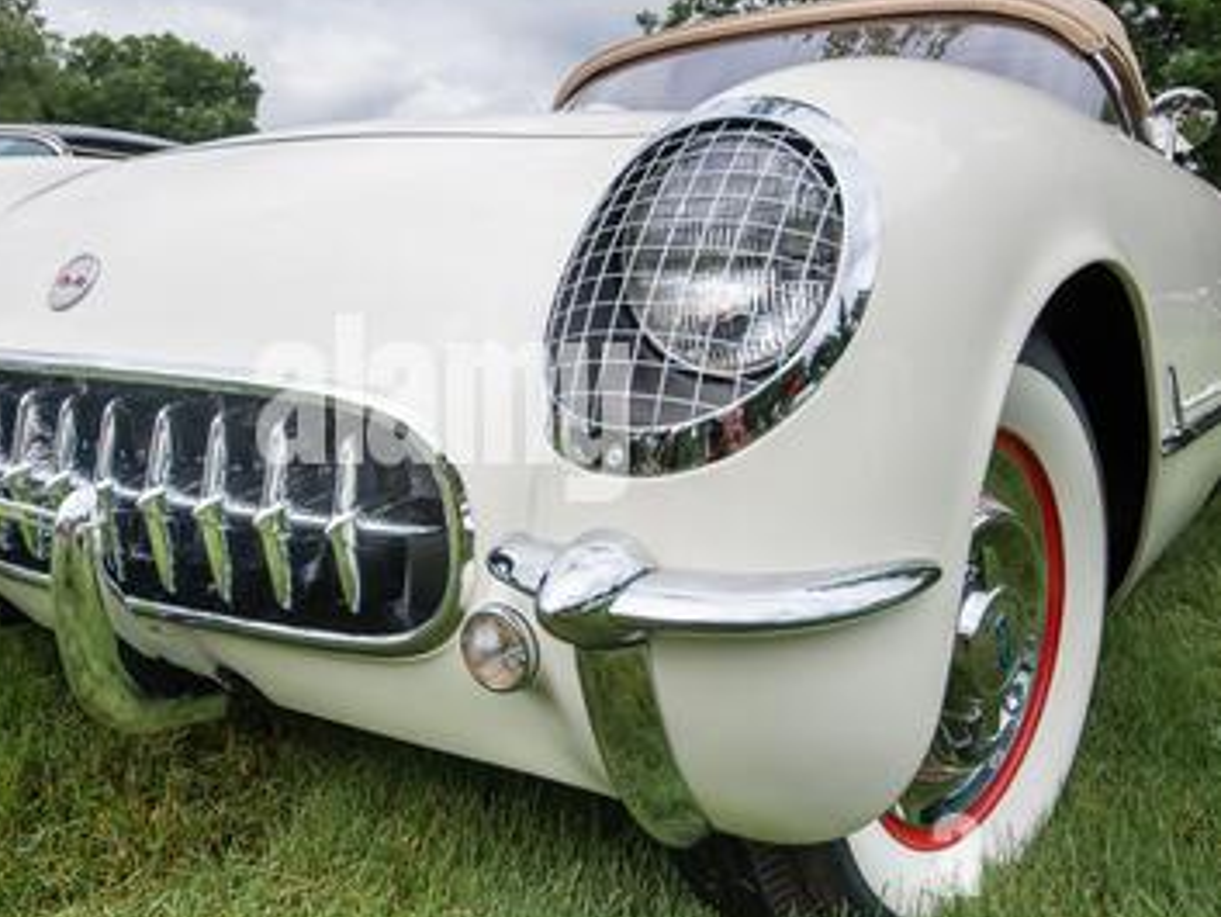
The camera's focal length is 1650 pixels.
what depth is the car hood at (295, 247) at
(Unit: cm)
210.8 centimetres
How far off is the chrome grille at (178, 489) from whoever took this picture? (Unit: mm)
2036 millimetres
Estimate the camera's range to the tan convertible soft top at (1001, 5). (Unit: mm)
3053 millimetres
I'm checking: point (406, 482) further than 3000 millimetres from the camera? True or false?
false
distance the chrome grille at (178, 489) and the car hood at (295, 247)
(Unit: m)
0.345 metres
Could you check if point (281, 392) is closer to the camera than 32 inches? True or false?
false
